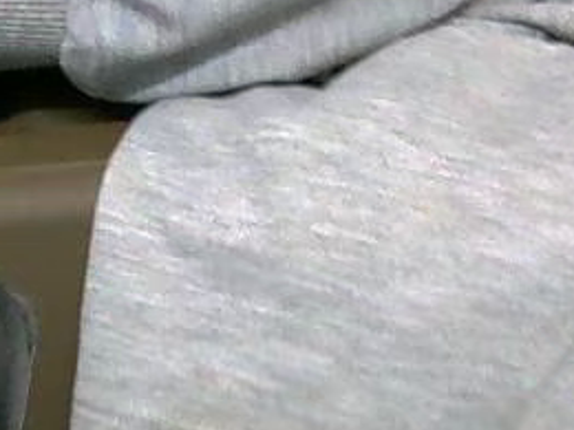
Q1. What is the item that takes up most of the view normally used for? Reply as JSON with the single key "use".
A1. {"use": "being worn on the body"}

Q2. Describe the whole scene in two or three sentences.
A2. A light grey, flecked piece of soft fabric, which looks like clothing, fills most of the close-up view. Another grey fold lies along the top, with a ribbed part at the top left. A brown surface shows on the left, with something dark at the lower left edge.

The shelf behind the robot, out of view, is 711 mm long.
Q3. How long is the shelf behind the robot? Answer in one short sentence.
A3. The shelf is 711 mm long.

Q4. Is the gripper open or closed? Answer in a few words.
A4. Can't tell from this view

Q5. What's the length of the vector from the grey clothes at (411, 248) to pixel (246, 296) (millimeters)?
A5. roughly 45 millimetres

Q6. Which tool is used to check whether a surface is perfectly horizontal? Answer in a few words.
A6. A spirit level

